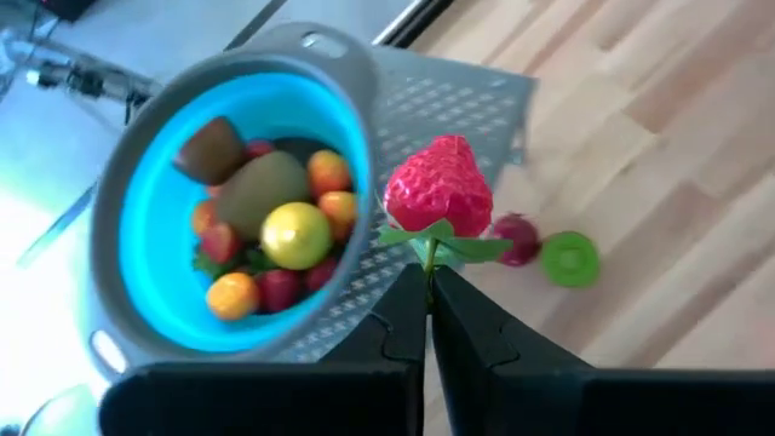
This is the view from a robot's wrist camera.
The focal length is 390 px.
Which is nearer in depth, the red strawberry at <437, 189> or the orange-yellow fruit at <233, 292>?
red strawberry
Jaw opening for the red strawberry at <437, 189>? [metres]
0.029
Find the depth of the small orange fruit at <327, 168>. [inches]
10.8
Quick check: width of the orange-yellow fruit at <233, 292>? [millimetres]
32
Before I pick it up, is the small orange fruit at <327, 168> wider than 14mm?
yes
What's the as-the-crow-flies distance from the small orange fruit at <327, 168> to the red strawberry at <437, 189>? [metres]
0.181
